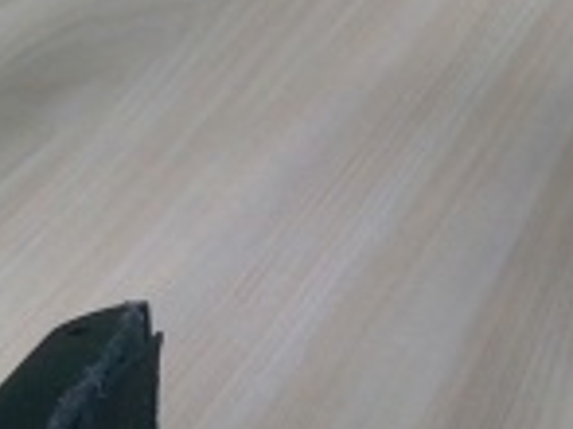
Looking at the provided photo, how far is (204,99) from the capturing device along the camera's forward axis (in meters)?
0.25

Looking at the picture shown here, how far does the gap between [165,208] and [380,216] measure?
0.180 ft

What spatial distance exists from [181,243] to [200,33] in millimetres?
87

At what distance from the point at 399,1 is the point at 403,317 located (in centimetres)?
12.9

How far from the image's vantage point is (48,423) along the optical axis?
0.242 feet

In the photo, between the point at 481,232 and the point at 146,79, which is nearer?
the point at 481,232

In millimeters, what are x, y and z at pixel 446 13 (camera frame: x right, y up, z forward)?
(53, 65, 281)

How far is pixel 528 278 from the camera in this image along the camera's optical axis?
0.21m

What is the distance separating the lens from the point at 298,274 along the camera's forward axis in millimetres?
205

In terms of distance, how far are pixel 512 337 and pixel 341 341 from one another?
4.0 cm

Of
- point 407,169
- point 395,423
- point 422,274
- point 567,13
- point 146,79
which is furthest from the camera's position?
point 567,13

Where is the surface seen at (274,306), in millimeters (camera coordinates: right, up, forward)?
(-2, -22, 199)

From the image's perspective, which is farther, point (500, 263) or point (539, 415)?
point (500, 263)

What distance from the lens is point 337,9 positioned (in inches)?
11.06

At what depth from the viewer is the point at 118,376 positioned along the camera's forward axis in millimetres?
86

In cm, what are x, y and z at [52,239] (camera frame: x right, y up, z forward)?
(-5.7, -0.7, 21.2)

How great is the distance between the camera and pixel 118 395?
0.09m

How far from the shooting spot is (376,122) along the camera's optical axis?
24.4 cm

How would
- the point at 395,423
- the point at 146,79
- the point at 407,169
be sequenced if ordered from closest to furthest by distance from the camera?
the point at 395,423 < the point at 407,169 < the point at 146,79

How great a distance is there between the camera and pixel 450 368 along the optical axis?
0.613 ft

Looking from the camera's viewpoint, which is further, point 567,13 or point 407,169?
point 567,13

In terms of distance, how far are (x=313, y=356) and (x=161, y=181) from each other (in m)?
0.07

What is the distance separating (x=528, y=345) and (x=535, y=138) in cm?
7.3
